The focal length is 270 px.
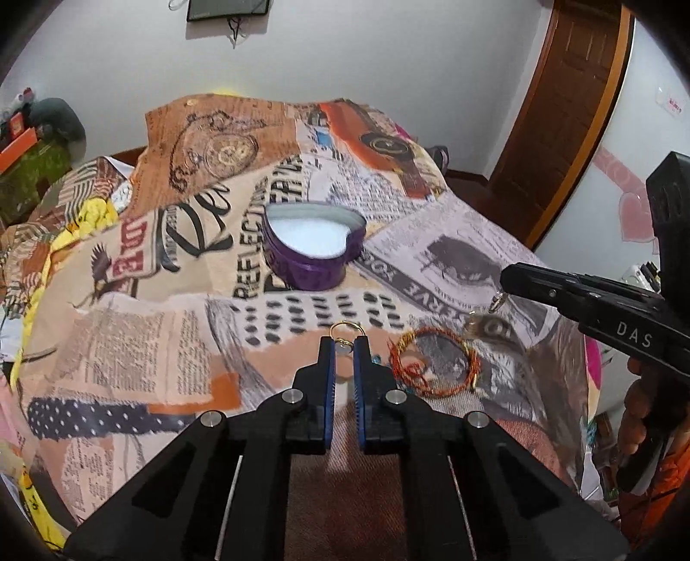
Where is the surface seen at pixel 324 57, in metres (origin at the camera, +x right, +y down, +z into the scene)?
(-0.117, -1.178, 1.049)

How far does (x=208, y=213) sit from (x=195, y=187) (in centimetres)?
24.5

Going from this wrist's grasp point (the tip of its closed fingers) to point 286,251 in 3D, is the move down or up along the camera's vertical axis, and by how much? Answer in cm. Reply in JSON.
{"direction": "up", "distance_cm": 5.6}

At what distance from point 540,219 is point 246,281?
1.337 m

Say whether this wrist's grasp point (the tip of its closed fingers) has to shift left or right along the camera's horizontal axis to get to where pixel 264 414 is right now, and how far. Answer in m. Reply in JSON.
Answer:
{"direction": "left", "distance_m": 0.025}

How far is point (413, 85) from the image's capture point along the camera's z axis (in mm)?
1296

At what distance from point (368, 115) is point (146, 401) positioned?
86.7cm

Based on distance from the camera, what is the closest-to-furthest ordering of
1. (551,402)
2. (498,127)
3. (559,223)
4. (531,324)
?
(551,402)
(531,324)
(559,223)
(498,127)

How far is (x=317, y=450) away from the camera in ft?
0.221

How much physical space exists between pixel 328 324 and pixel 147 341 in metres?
0.140

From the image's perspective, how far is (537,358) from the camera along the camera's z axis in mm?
205

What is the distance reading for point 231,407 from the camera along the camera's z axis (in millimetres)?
135

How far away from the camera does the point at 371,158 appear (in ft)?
2.095

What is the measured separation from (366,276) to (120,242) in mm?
284

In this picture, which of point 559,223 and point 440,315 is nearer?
point 440,315

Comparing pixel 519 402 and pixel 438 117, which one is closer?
pixel 519 402

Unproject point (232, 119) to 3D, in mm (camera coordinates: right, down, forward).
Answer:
(-279, -389, 523)

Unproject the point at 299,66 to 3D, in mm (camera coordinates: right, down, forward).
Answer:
(-243, -1121, 1059)

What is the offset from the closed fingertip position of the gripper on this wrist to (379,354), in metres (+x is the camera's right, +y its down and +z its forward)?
(0.022, 0.016, 0.041)

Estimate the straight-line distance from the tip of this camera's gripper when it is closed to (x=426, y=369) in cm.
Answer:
6.7

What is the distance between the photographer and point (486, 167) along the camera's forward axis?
198.5 centimetres

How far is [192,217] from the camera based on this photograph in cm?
27.5

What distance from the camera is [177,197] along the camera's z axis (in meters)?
0.451

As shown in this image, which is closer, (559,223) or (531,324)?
(531,324)

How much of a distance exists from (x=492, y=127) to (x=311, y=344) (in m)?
2.292

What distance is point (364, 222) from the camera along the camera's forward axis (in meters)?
0.259

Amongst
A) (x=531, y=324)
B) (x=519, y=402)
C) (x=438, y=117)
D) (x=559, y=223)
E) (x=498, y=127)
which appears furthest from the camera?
(x=498, y=127)
